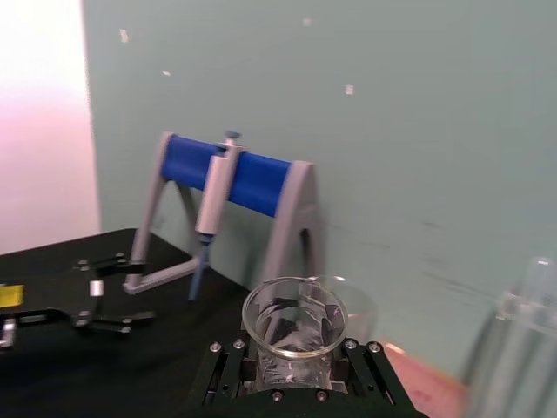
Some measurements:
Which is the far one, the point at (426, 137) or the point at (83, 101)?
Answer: The point at (83, 101).
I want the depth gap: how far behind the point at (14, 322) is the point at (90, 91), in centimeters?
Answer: Around 64.2 centimetres.
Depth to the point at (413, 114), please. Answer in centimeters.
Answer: Around 38.6 centimetres.
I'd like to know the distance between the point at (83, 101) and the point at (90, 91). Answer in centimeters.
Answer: Around 3.4 centimetres.
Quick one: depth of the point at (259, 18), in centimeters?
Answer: Around 51.1 centimetres.
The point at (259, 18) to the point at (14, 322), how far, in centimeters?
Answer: Around 49.1 centimetres.
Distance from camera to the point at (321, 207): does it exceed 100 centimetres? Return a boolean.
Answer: False
